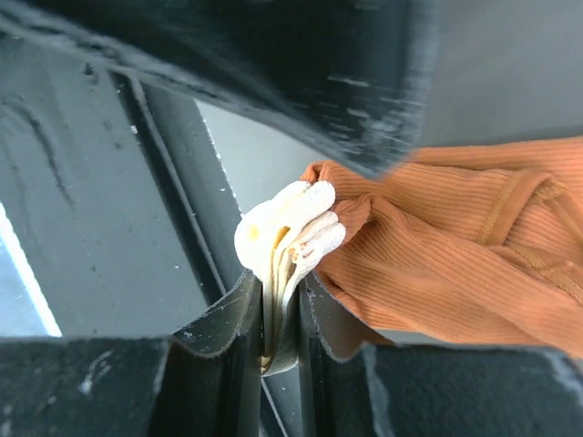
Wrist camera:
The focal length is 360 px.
Are my fingertips within 3 cm of the orange cloth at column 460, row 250? True or false?
false
